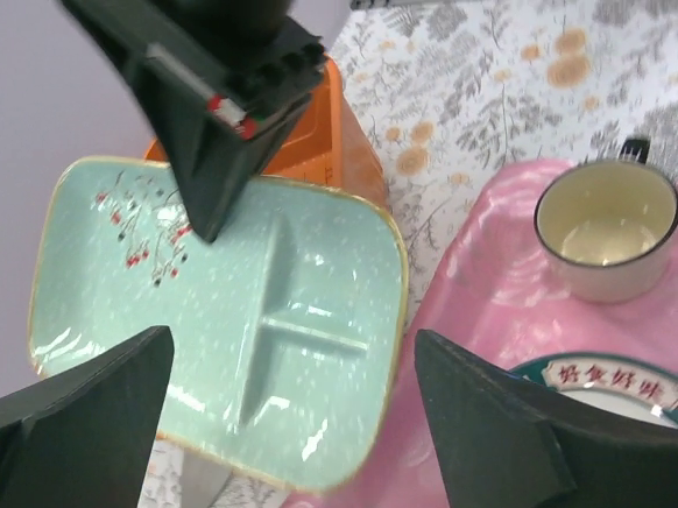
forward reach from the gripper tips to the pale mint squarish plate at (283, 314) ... 1.8 inches.
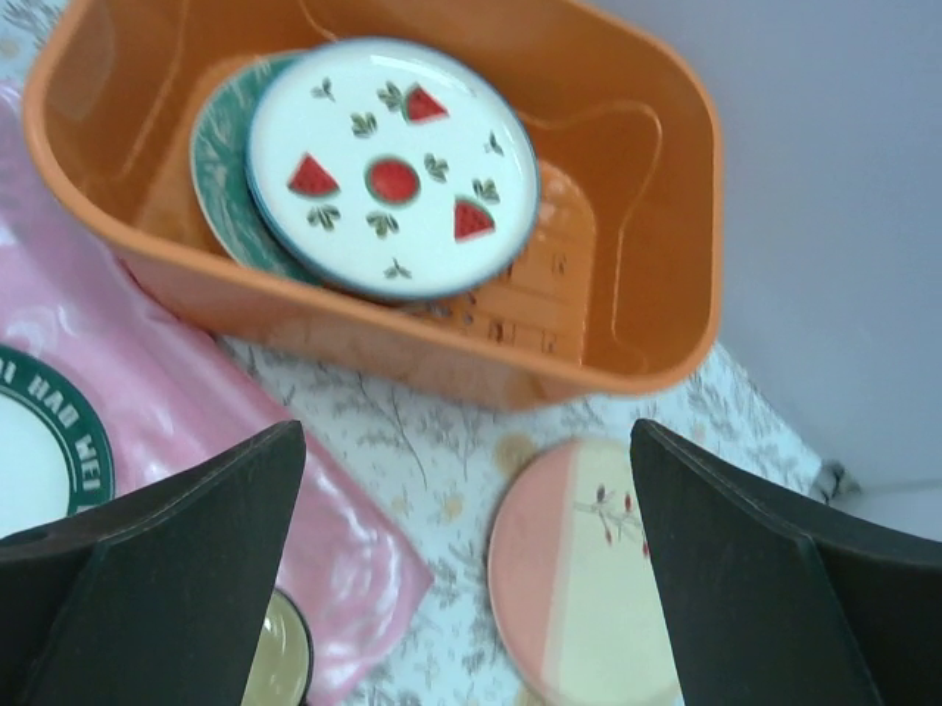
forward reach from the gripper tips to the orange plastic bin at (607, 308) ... 10.1 inches.
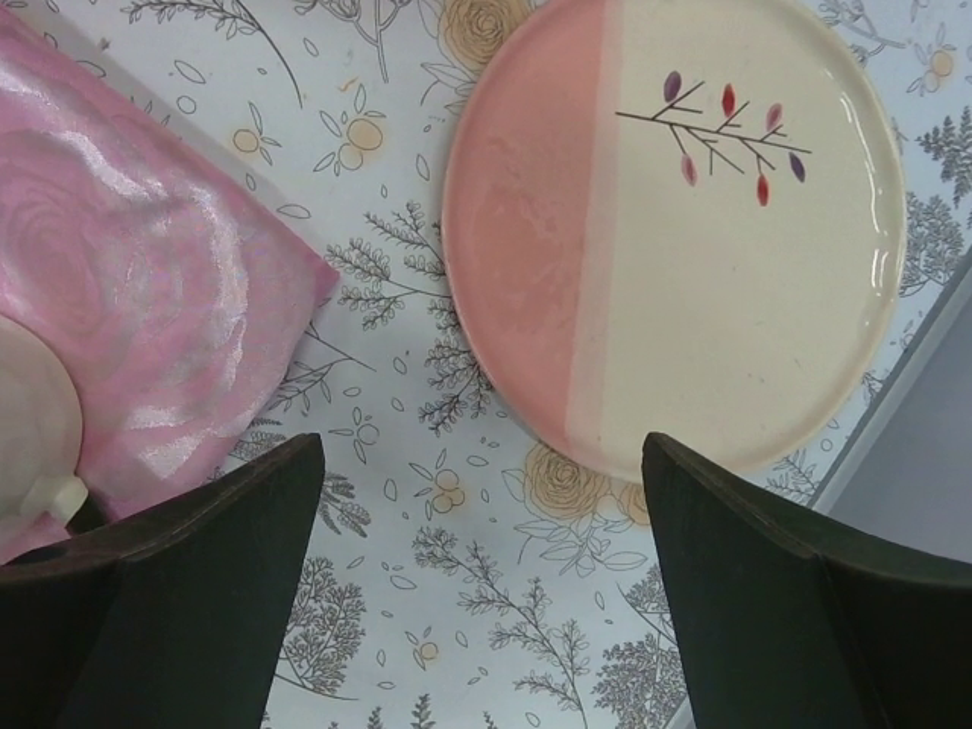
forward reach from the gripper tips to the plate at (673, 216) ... 5.1 inches.
